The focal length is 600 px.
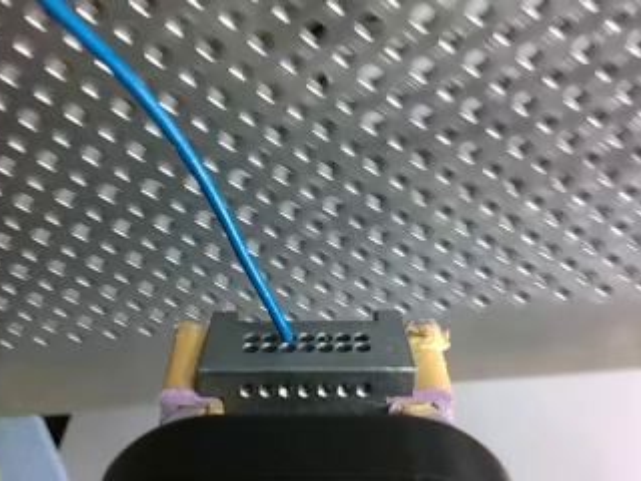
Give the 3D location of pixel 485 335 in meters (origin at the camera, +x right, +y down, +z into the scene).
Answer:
(0.090, 0.052, 0.330)

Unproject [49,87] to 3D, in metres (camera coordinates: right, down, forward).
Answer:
(-0.108, -0.061, 0.240)

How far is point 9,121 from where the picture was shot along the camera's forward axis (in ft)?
0.816

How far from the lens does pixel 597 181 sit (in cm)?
26.9

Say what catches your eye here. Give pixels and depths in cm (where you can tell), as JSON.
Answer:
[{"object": "blue cable", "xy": [175, 137]}, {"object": "perforated counter", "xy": [493, 151], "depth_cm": 25.9}, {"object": "connector", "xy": [299, 371], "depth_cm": 10.6}]

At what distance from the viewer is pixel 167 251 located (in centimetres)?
29.3

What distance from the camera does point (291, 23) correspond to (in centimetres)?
22.5

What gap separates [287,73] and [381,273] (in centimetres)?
11.3

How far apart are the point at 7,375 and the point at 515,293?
0.293 metres

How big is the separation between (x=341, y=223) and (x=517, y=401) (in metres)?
0.408

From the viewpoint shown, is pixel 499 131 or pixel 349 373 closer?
pixel 349 373

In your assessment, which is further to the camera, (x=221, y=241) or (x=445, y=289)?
(x=445, y=289)

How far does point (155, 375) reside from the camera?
0.350 metres

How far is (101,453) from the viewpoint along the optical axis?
29.27 inches

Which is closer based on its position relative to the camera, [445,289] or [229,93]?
[229,93]

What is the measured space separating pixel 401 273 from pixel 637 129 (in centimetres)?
11.9

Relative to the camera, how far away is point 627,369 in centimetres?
34.8

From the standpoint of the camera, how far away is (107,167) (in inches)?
10.34
